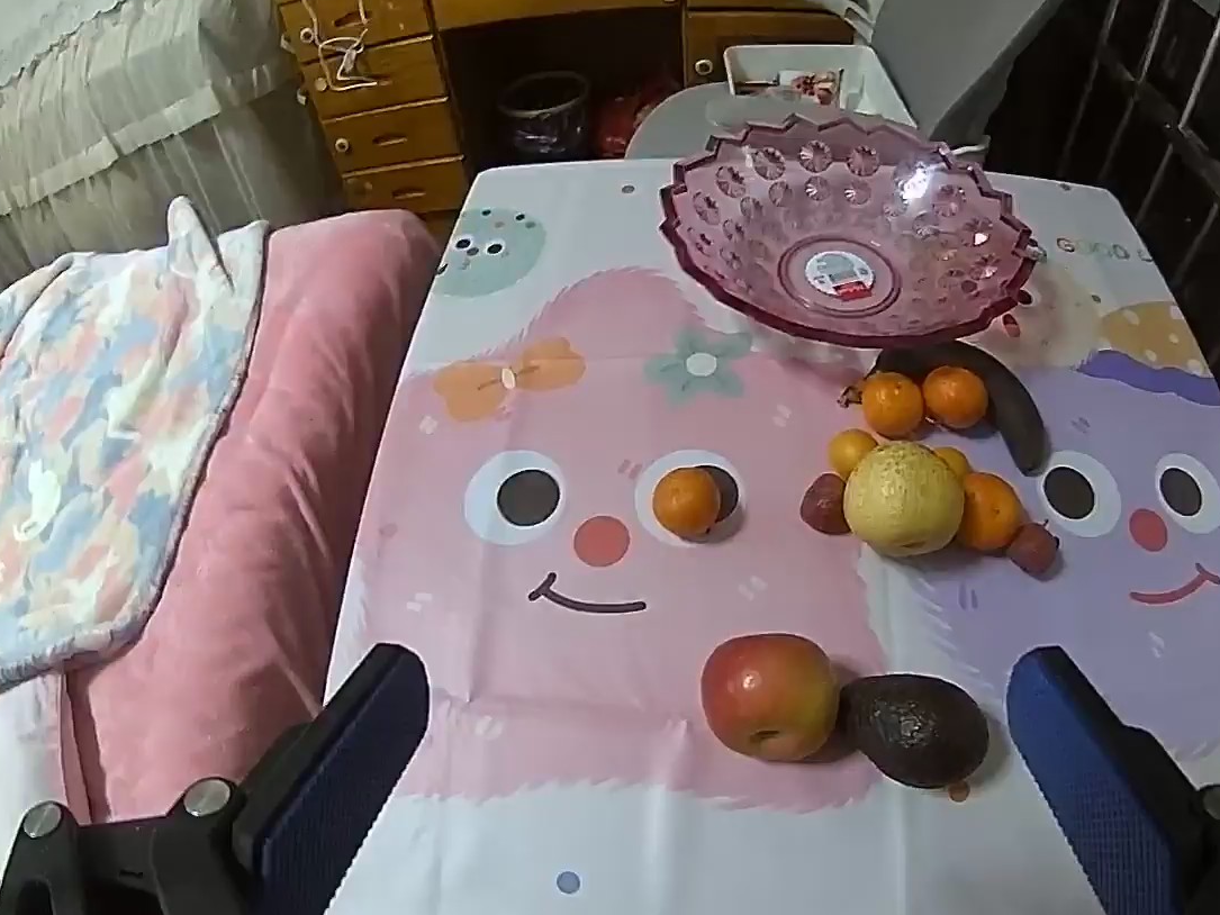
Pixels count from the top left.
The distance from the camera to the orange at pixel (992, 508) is thirty-eight centimetres.
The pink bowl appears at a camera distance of fifty-six centimetres.
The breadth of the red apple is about seven centimetres.
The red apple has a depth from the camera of thirty-one centimetres.
